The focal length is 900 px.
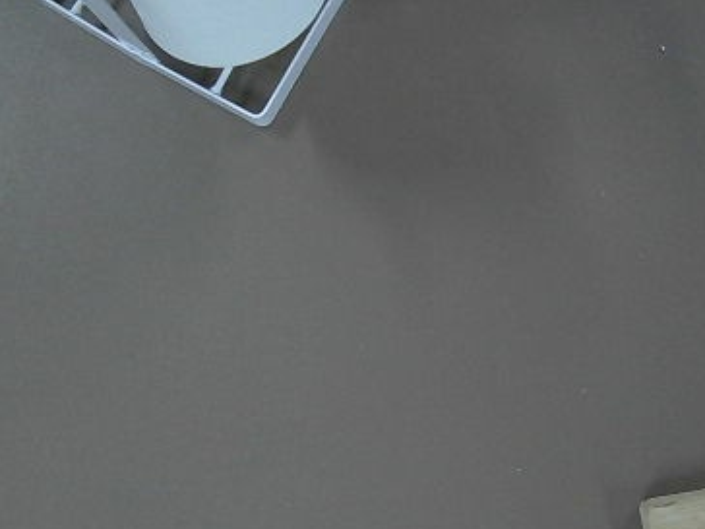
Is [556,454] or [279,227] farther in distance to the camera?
[279,227]

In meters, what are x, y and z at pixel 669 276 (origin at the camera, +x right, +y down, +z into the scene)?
(0.140, 0.005, 0.390)

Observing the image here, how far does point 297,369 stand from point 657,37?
0.223 meters

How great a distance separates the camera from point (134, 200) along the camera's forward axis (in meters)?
0.423

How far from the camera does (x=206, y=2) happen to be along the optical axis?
0.306 meters

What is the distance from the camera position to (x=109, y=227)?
1.387ft

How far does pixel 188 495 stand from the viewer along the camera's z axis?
40.1 cm

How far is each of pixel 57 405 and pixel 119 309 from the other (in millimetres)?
51

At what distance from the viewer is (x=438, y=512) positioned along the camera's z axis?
1.269 ft

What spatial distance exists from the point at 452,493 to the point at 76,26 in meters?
0.278

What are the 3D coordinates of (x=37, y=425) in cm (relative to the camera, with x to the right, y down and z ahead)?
(-14.0, 7.2, 41.3)

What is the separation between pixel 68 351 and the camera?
0.416m

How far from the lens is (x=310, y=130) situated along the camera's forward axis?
41.9cm

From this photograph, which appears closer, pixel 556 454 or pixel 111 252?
pixel 556 454

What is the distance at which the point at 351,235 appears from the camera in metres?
0.409

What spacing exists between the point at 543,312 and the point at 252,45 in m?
0.170

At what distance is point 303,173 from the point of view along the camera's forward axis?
0.416m

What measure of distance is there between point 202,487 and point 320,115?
0.176 metres

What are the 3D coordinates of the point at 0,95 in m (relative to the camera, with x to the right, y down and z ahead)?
(-0.164, -0.079, 0.438)

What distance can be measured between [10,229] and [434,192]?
196 mm
